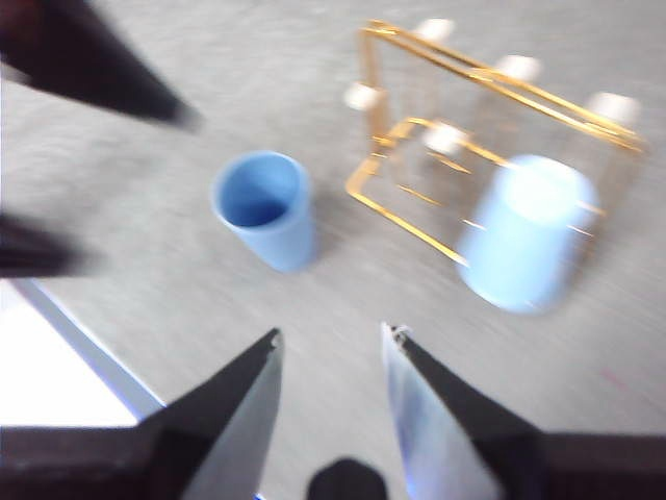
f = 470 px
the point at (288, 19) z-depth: 26.1 inches
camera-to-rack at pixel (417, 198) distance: 19.8 inches
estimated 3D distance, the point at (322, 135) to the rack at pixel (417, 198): 5.7 inches
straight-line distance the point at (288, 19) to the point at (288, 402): 20.5 inches
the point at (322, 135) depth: 22.0 inches
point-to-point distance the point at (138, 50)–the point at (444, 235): 20.3 inches
